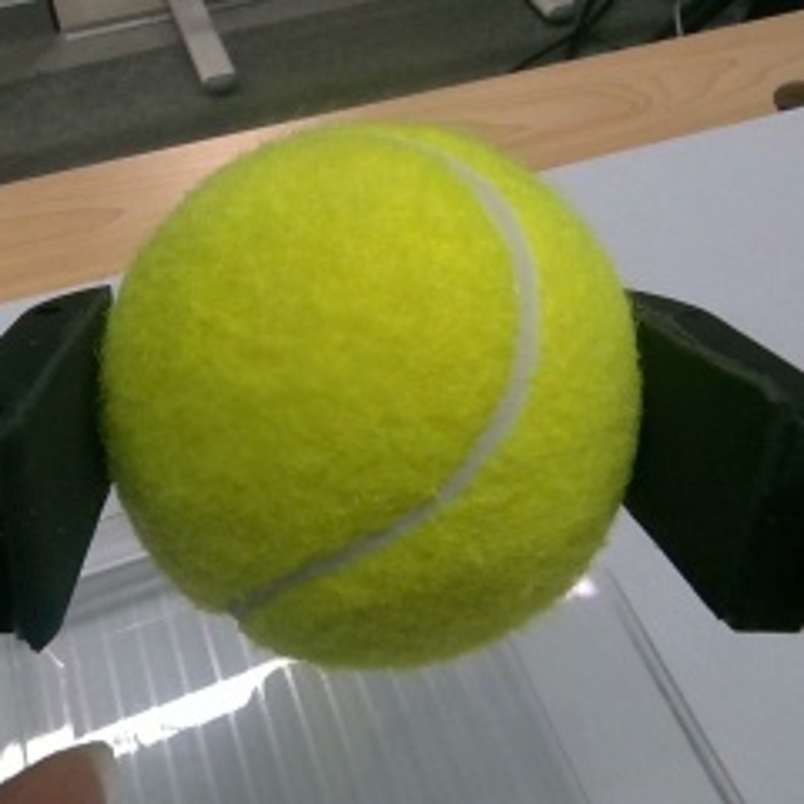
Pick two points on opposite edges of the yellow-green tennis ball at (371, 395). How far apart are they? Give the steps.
Actual size ≈ 6.7 cm
Edges: (105, 395), (638, 395)
Apparent size = 638 - 105 = 533 px
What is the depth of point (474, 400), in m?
0.077
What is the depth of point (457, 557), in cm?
8.0
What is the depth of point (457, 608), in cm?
8.3
